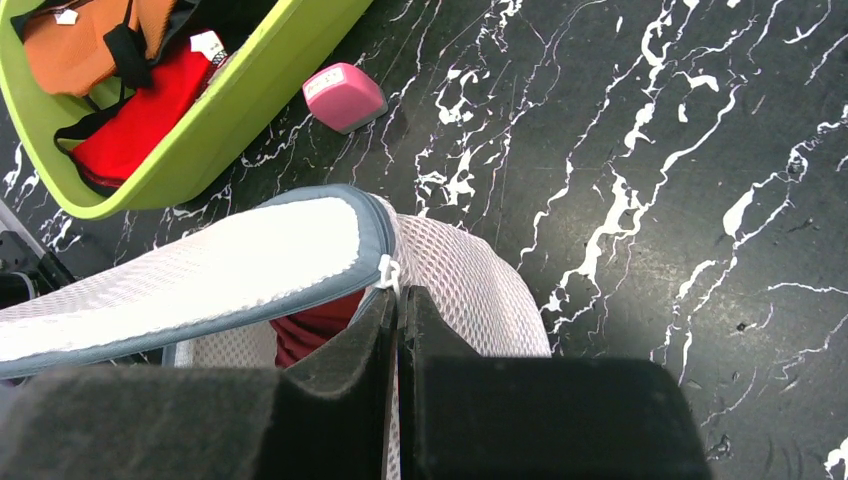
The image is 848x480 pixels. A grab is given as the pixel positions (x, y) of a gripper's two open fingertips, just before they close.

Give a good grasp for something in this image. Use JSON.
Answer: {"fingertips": [[309, 140], [389, 60]]}

